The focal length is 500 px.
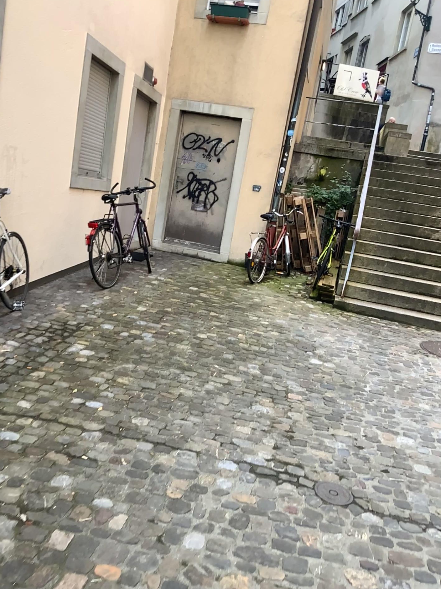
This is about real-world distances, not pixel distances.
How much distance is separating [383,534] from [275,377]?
1684mm

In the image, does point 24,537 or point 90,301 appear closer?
point 24,537

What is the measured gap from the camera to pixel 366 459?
284 cm

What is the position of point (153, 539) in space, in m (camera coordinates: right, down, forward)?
(-0.27, 0.99, 2.05)

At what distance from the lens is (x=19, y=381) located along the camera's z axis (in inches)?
125

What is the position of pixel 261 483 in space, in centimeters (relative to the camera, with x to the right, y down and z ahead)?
(20, 93, 249)

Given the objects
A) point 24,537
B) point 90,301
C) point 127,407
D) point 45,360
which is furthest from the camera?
point 90,301

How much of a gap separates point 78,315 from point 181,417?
1883 mm

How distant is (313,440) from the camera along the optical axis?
296 centimetres

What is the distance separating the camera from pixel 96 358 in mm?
3704

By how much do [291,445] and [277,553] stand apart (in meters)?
0.85

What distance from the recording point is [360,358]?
4.50 metres

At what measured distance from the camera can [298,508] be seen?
7.68 feet

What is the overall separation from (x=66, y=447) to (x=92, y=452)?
0.45 ft

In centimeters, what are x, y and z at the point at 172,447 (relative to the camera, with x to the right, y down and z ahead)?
(-26, 82, 269)

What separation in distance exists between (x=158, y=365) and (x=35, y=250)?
1994mm

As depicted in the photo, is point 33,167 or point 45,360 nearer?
point 45,360

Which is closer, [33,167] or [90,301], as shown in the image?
[33,167]

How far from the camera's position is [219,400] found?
131 inches

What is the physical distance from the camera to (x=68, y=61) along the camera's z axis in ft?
15.5

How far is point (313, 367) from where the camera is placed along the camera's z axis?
413 centimetres

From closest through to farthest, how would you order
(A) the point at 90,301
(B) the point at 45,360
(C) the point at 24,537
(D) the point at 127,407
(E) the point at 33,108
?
(C) the point at 24,537
(D) the point at 127,407
(B) the point at 45,360
(E) the point at 33,108
(A) the point at 90,301

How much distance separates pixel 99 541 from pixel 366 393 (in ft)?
7.78
